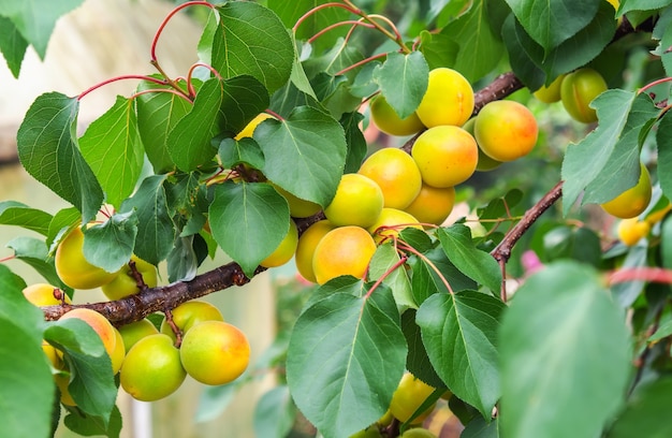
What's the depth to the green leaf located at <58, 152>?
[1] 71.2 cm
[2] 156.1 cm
1

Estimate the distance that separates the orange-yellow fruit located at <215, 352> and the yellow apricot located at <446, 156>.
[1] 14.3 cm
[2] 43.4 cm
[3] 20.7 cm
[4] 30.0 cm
3

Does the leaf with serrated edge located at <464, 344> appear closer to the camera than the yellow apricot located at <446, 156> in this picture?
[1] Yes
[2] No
1

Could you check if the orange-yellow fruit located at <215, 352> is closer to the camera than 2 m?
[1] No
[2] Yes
2

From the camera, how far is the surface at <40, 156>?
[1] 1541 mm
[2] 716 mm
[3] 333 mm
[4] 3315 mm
2

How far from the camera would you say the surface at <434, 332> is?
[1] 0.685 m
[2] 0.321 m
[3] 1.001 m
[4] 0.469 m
1

